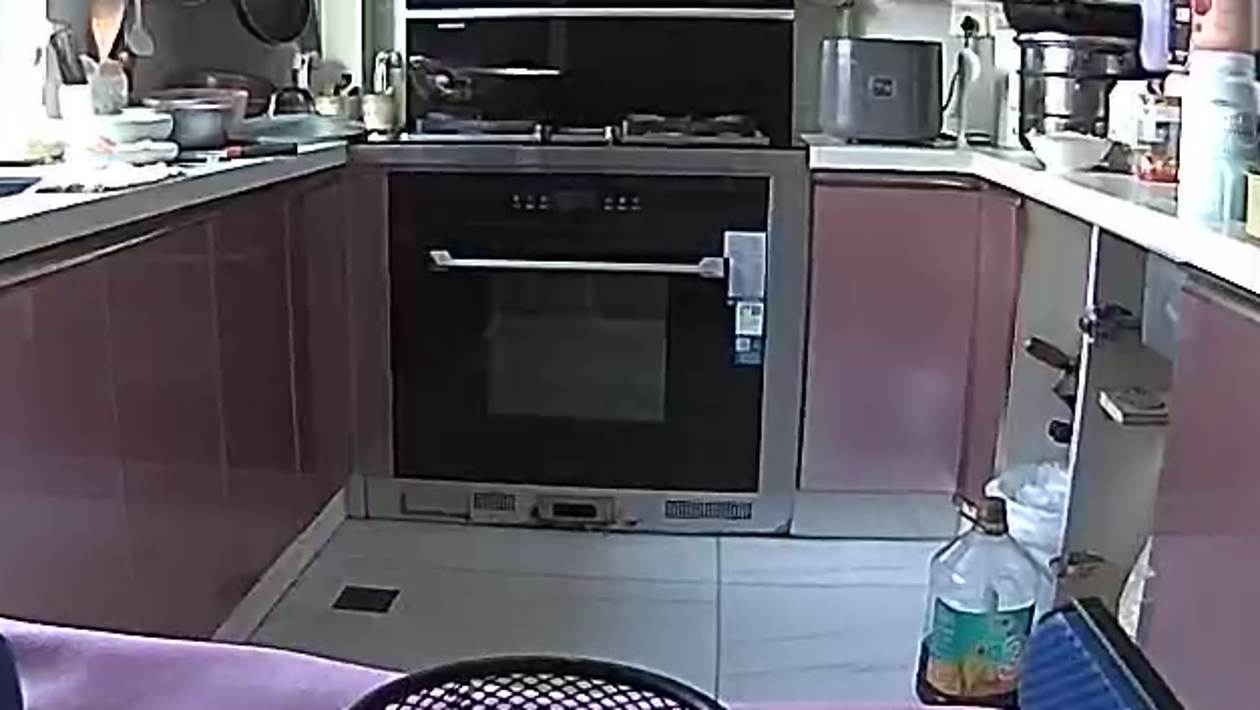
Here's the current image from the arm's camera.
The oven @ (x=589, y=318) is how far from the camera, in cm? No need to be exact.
239
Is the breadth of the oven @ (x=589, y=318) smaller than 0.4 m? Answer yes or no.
no
